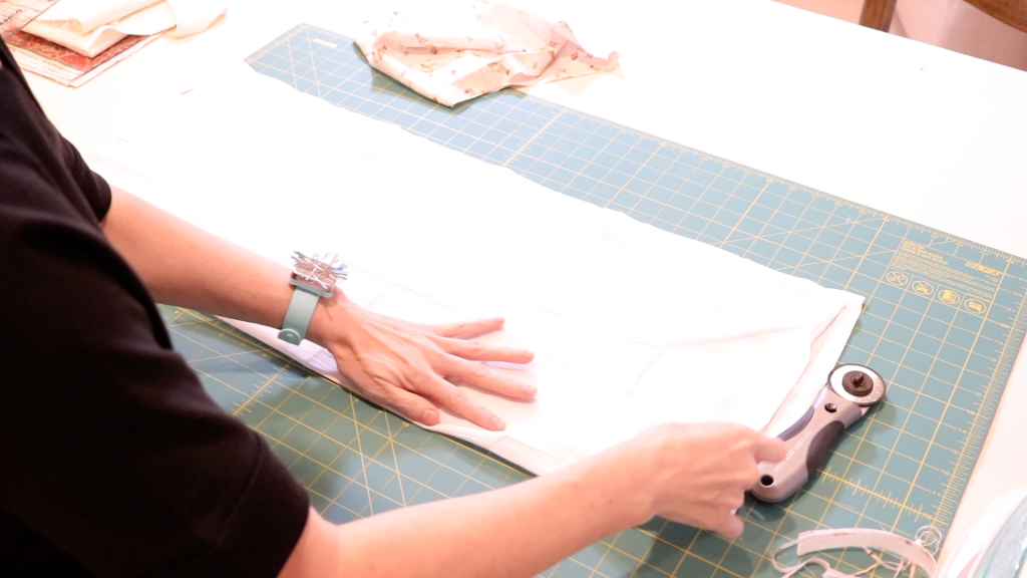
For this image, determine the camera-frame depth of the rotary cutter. 1.02 meters.
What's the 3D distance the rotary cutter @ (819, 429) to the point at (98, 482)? 0.57 meters.
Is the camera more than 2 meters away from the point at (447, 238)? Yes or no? No.
